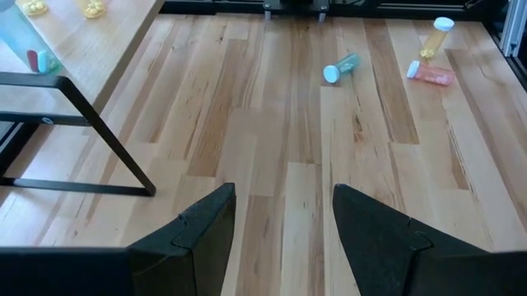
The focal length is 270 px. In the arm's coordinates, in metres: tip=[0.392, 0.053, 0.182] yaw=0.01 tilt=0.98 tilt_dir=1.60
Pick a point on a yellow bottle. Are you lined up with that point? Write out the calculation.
Yellow bottle: pixel (443, 24)
Spot straight below the gripper: (281, 281)
Gap right in the image ≈ 0.253 m
Gap up in the image ≈ 0.338 m
Image right, in the arm's axes = (cos(yaw), sin(yaw)) = (cos(0.01), sin(0.01)) = (1.000, 0.010)
Image up, in the arm's axes = (-sin(yaw), cos(yaw)) = (-0.010, 1.000)
Move = gap right * image right + gap up * image up = 0.253 * (1.000, 0.010) + 0.338 * (-0.010, 1.000) = (0.250, 0.341) m
New position = tip + move = (0.392, 0.053) + (0.250, 0.341) = (0.642, 0.394) m
Length of the move = sqrt(0.250^2 + 0.341^2) = 0.423 m
Lined up (within 0.02 m)? 0.423 >= 0.02, so no
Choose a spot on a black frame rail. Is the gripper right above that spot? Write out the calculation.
Black frame rail: pixel (26, 120)
Spot straight below the gripper: (281, 281)
Gap right in the image ≈ -0.197 m
Gap up in the image ≈ 0.090 m
Image right, in the arm's axes = (cos(yaw), sin(yaw)) = (cos(0.01), sin(0.01)) = (1.000, 0.010)
Image up, in the arm's axes = (-sin(yaw), cos(yaw)) = (-0.010, 1.000)
Move = gap right * image right + gap up * image up = -0.197 * (1.000, 0.010) + 0.090 * (-0.010, 1.000) = (-0.198, 0.088) m
New position = tip + move = (0.392, 0.053) + (-0.198, 0.088) = (0.194, 0.141) m
Length of the move = sqrt((-0.198)^2 + 0.088^2) = 0.217 m
Lined up (within 0.02 m)? 0.217 >= 0.02, so no
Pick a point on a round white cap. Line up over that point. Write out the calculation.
Round white cap: pixel (332, 73)
Spot straight below the gripper: (281, 281)
Gap right in the image ≈ 0.086 m
Gap up in the image ≈ 0.282 m
Image right, in the arm's axes = (cos(yaw), sin(yaw)) = (cos(0.01), sin(0.01)) = (1.000, 0.010)
Image up, in the arm's axes = (-sin(yaw), cos(yaw)) = (-0.010, 1.000)
Move = gap right * image right + gap up * image up = 0.086 * (1.000, 0.010) + 0.282 * (-0.010, 1.000) = (0.083, 0.283) m
New position = tip + move = (0.392, 0.053) + (0.083, 0.283) = (0.475, 0.336) m
Length of the move = sqrt(0.083^2 + 0.283^2) = 0.295 m
Already lined up (within 0.02 m)? 0.295 >= 0.02, so no
